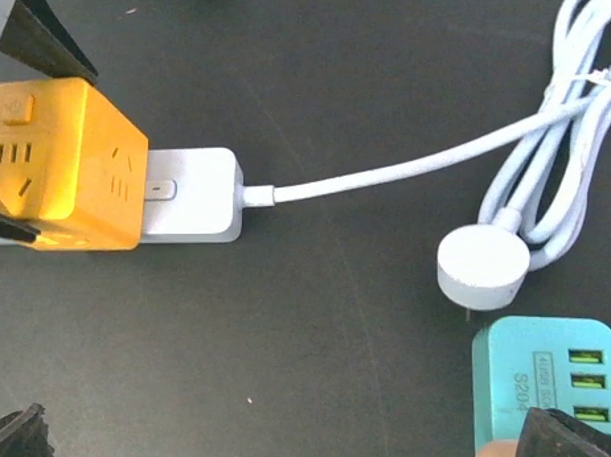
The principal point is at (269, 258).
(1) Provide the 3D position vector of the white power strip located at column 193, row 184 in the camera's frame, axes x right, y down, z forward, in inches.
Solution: -1.5, -1.4, 10.1
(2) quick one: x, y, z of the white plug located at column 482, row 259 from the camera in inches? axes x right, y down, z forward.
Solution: 3.6, 0.0, 8.7
